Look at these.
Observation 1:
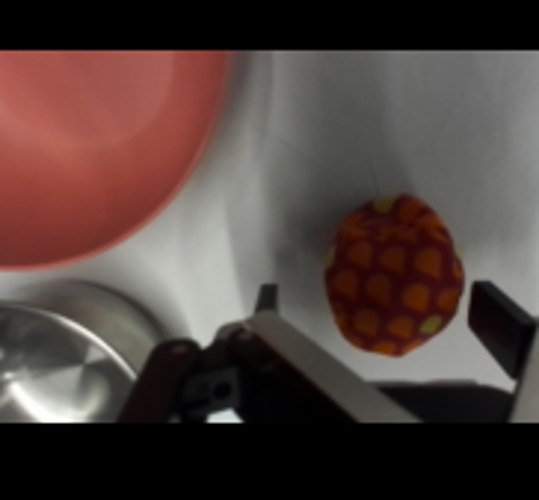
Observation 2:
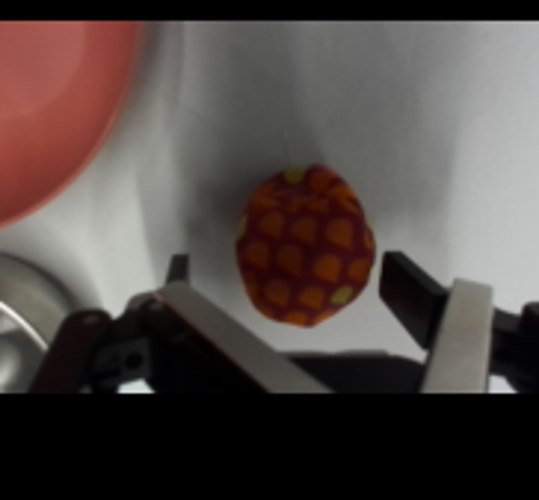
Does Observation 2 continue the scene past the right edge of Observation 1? yes
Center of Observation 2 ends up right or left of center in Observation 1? right
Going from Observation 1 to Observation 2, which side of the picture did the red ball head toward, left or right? left
